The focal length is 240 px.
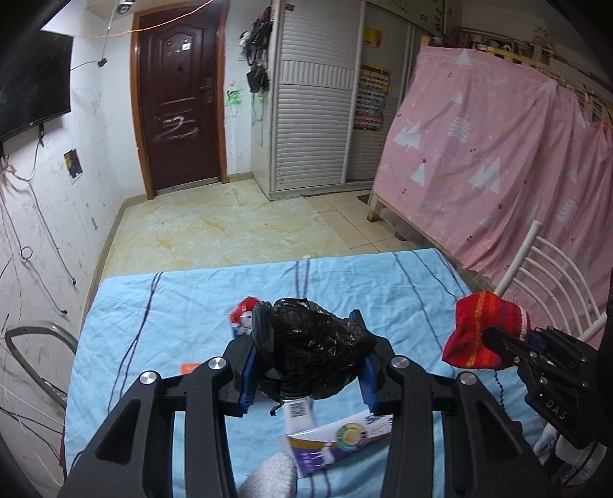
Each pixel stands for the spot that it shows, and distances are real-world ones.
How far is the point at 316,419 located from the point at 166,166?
2.50m

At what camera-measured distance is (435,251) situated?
1.286 ft

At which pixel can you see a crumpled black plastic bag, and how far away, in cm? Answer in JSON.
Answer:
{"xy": [312, 351], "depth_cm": 8.7}

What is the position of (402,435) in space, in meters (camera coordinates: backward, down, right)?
(-0.048, 0.048, 0.026)

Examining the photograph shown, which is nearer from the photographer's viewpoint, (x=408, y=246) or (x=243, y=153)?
(x=408, y=246)

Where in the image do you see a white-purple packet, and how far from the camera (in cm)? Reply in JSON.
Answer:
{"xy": [336, 437], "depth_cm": 15.7}

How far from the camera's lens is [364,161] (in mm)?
2207

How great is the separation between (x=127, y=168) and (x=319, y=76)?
6.399 feet

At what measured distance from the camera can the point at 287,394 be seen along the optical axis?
0.303ft

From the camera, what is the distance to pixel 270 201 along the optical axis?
202.5 cm

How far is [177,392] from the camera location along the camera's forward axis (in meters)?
0.07

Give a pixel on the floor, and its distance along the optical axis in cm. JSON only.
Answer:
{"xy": [214, 233], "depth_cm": 162.4}

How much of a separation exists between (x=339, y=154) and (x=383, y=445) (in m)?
2.19

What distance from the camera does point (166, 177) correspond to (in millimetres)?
1986

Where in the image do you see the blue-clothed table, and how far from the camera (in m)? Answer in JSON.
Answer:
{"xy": [190, 298], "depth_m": 0.271}

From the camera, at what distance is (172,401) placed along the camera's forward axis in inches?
2.49

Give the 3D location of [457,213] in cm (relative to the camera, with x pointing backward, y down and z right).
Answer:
(-116.3, -28.2, 87.9)

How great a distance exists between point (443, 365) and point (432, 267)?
18.0 cm

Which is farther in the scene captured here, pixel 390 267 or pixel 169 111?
pixel 169 111

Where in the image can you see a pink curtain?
(498, 153)

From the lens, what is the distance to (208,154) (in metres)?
2.06

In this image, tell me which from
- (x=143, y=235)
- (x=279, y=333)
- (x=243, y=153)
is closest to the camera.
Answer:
(x=279, y=333)
